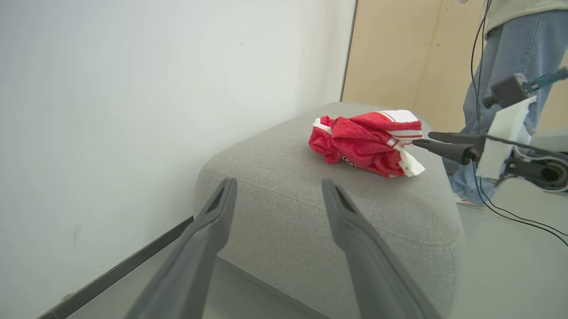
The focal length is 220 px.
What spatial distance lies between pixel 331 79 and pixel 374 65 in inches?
11.63

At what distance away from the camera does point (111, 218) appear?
0.535 metres

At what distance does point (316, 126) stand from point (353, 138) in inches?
3.32

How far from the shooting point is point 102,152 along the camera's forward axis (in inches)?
18.90

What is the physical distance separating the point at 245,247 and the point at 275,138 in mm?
280

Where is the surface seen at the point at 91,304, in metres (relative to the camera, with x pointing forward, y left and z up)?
(0.505, 0.474, -0.373)

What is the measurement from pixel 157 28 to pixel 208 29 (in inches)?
6.17

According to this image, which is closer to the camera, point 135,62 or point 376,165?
point 376,165

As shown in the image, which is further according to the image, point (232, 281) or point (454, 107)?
point (454, 107)

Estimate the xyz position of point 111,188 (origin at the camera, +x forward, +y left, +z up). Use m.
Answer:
(0.517, 0.419, -0.084)

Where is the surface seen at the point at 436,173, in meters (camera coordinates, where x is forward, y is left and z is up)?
(0.474, -0.339, -0.045)

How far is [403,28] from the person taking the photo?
130.9cm

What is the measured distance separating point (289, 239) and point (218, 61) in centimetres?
58.2

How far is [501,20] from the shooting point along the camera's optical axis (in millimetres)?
692

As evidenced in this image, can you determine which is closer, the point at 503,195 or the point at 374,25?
the point at 503,195

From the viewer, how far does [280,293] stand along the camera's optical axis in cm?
49.9

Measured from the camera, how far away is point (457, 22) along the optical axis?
115.9cm

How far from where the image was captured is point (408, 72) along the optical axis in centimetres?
137.9

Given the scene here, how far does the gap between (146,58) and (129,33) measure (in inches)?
2.38

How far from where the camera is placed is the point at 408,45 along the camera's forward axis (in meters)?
1.327

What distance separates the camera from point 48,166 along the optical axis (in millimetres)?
399

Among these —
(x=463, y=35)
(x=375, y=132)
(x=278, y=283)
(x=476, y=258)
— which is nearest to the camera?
(x=375, y=132)

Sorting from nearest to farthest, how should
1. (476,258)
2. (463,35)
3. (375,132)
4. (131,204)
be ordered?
(375,132) < (131,204) < (476,258) < (463,35)
